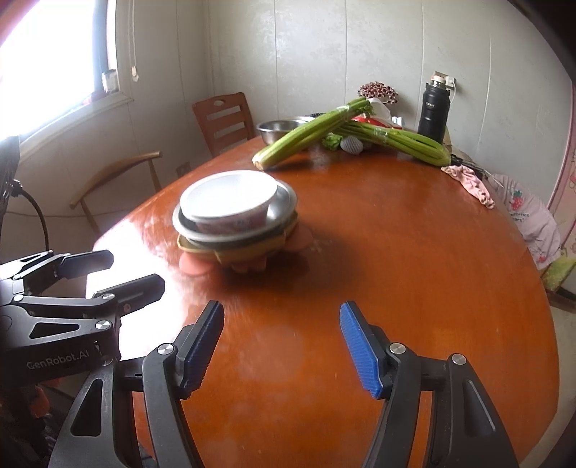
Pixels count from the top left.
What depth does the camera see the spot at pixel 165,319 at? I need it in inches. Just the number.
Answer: 8.3
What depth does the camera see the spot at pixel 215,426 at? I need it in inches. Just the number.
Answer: 5.3
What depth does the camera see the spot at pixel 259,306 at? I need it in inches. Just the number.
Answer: 8.9
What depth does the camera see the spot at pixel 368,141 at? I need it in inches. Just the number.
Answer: 21.2
